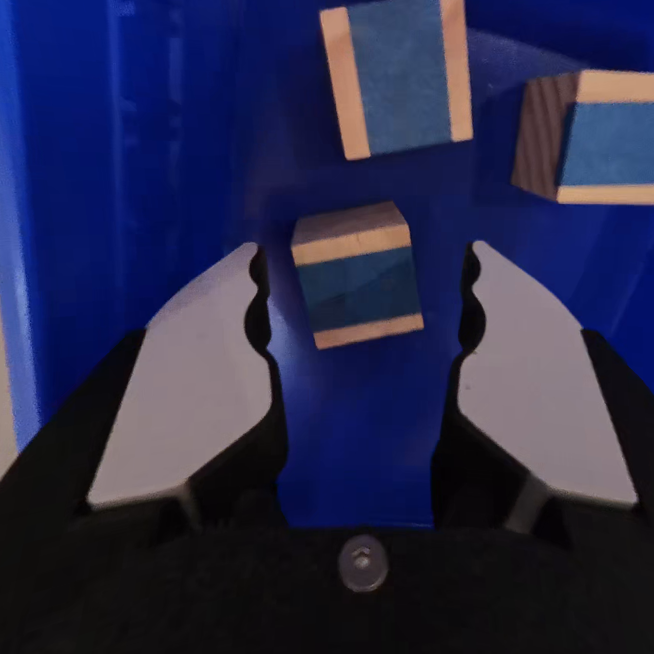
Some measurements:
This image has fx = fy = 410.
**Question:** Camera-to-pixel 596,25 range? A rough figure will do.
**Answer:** around 13 cm

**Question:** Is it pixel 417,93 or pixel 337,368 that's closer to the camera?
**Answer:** pixel 417,93

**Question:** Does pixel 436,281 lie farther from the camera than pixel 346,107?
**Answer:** yep

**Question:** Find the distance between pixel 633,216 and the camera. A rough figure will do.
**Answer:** around 16 cm

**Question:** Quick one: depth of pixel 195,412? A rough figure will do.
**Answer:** around 8 cm

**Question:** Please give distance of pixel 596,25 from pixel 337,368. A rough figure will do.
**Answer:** around 17 cm

